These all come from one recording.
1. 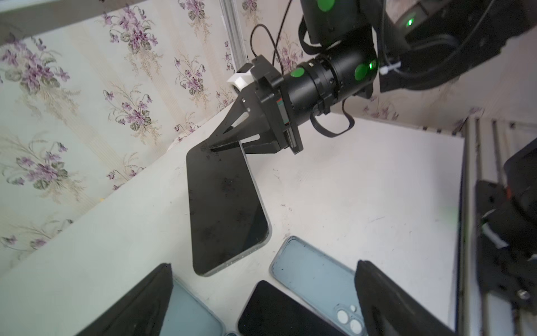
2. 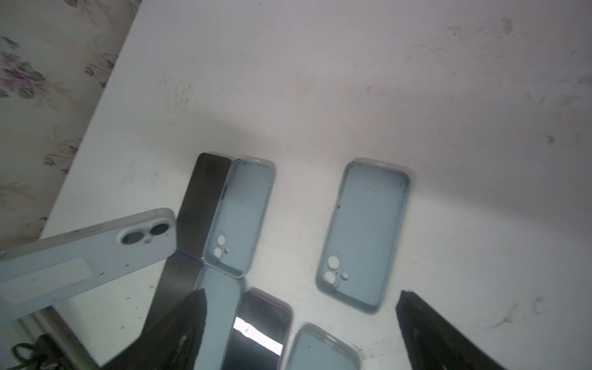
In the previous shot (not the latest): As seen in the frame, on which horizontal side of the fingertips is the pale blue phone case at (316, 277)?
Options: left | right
right
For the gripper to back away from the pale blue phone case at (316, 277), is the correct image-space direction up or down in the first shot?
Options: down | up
up
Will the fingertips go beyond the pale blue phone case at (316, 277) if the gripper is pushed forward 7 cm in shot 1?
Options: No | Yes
No
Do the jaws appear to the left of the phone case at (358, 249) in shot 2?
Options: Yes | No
Yes
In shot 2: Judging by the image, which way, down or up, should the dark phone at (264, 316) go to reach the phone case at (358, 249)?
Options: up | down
up
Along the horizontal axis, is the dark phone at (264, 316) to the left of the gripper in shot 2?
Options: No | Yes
Yes
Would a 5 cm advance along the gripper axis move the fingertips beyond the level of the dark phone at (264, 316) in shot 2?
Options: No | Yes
No
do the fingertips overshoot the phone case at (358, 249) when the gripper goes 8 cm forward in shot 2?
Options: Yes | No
No
